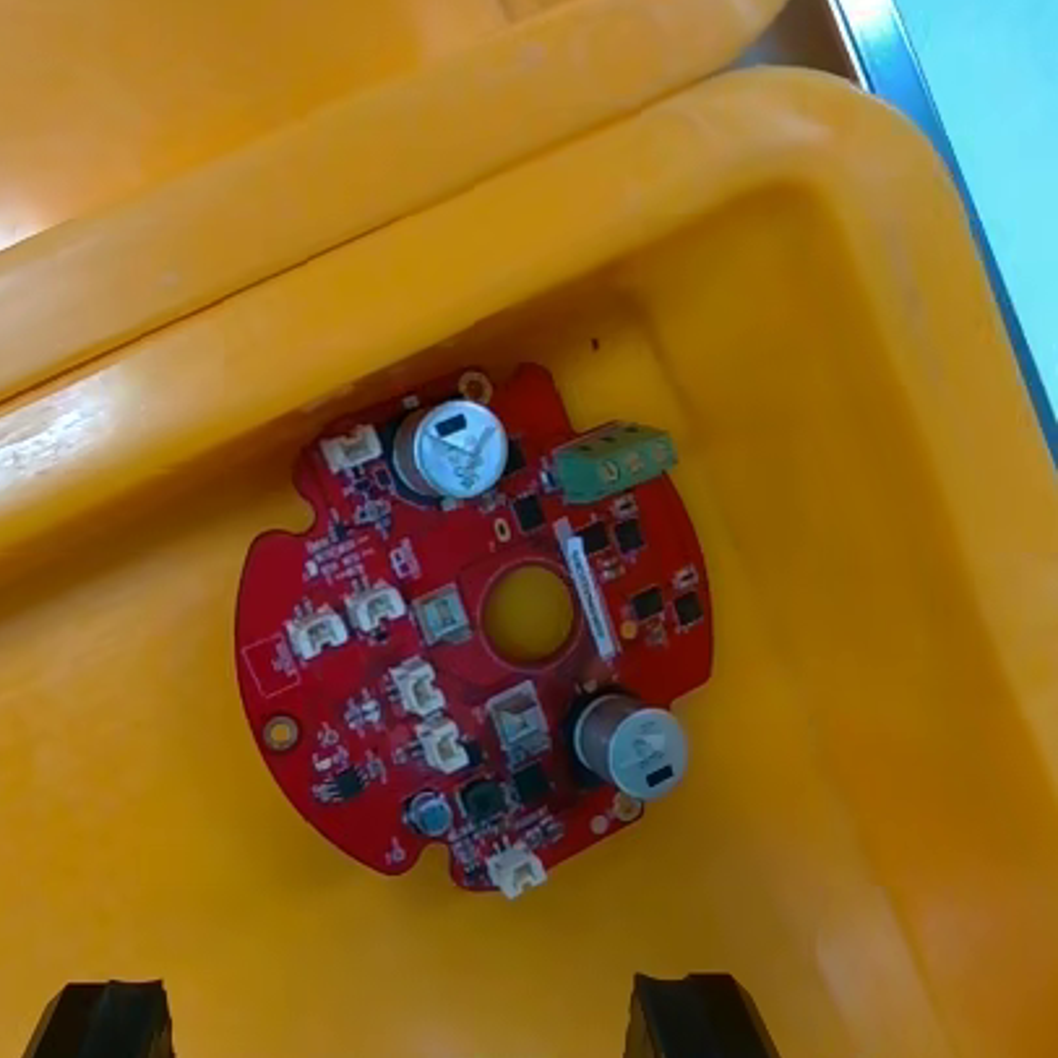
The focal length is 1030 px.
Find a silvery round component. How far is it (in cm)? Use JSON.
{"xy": [459, 452], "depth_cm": 16.6}
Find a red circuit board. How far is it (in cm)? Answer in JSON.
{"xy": [355, 764], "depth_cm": 18.0}
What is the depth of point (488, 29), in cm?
18.7
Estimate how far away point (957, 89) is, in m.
0.199
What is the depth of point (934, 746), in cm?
17.1
